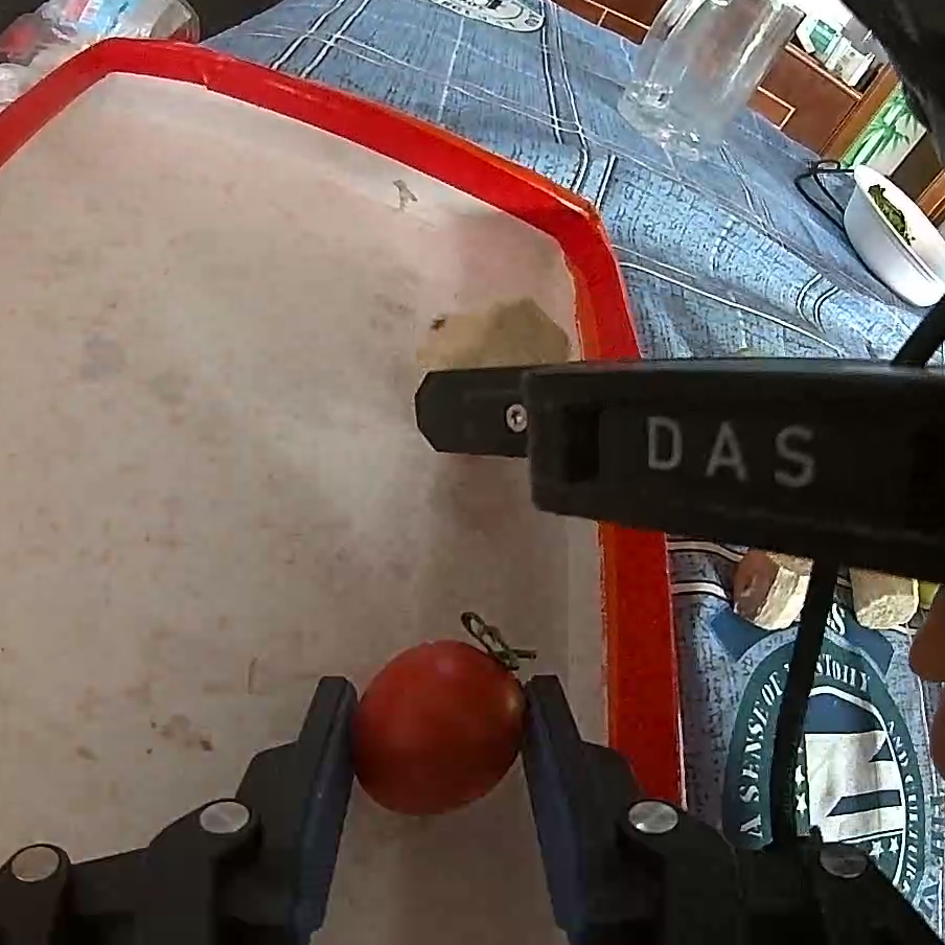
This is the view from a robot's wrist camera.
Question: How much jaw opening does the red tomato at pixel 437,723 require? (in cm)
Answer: 2.8 centimetres

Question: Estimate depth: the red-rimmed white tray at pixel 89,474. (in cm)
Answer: 12.7 centimetres

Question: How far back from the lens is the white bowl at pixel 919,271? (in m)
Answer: 0.374 metres

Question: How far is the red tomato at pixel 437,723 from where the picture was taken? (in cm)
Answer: 10.0 centimetres

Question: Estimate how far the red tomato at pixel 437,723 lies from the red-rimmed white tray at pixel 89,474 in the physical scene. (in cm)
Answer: 9.2 centimetres

